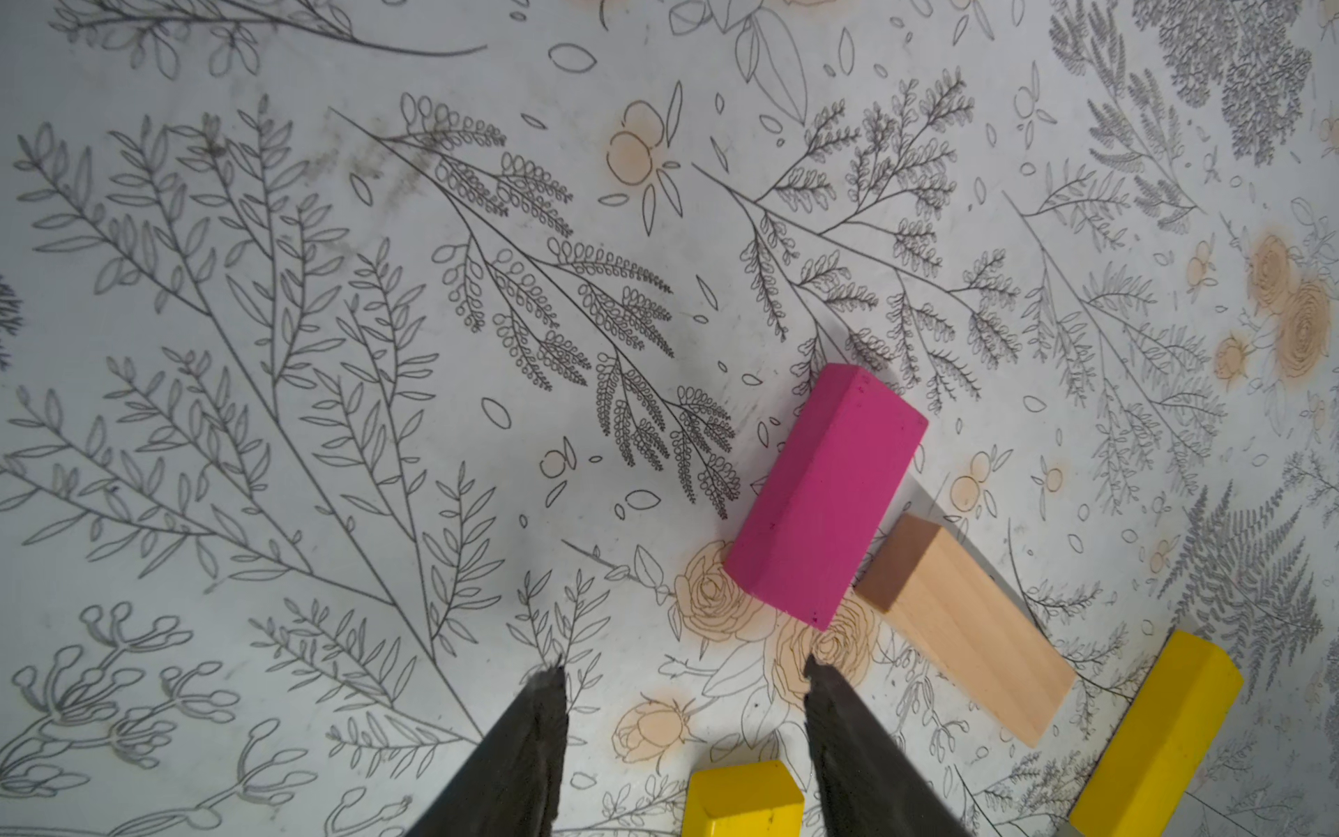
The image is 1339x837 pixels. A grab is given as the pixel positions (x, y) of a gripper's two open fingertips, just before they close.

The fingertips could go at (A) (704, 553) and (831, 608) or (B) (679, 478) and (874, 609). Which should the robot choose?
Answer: A

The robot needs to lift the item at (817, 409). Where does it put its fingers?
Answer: [[754, 640], [879, 341]]

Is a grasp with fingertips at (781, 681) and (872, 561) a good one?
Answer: No

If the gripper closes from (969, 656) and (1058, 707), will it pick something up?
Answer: No

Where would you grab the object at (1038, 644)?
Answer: [[917, 700], [1004, 563]]

